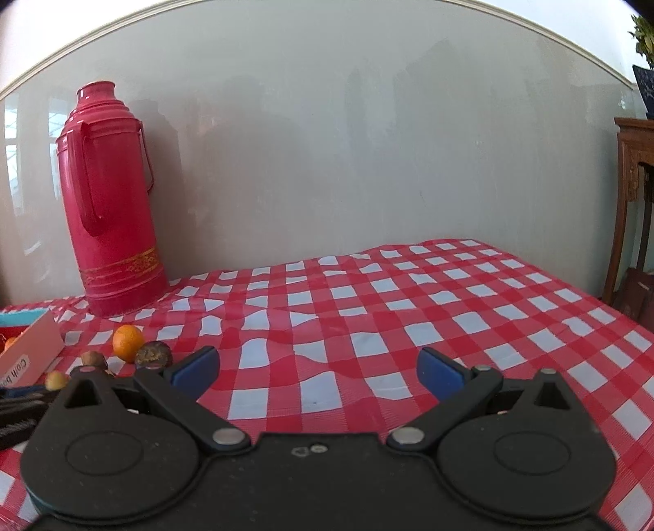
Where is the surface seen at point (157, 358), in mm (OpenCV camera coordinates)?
(-147, 75, 243)

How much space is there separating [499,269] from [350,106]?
364 mm

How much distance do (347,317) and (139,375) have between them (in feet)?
0.856

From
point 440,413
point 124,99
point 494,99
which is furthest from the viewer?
point 494,99

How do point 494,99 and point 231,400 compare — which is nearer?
point 231,400

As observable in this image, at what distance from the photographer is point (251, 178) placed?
0.493m

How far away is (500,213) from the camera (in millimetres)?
564

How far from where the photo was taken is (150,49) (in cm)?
38.0

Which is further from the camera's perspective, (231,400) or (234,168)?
(234,168)

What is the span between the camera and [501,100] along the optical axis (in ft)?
1.582

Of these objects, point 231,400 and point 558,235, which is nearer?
point 231,400

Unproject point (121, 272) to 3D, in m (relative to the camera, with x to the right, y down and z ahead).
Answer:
(-0.285, -0.006, 0.373)

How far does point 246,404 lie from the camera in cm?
21.6

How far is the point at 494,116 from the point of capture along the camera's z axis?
1.619 feet

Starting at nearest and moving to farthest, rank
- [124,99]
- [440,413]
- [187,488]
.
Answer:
[187,488] → [440,413] → [124,99]

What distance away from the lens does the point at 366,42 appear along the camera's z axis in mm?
428

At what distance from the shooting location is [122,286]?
37.6 cm

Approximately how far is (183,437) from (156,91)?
57.8 cm

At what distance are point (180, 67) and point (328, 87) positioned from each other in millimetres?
271

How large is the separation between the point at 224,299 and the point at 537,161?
2.340 feet

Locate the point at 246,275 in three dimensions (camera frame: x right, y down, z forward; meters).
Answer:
(-0.115, -0.002, 0.479)

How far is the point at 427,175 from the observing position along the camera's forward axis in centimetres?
52.4

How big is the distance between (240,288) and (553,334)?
40.4 centimetres
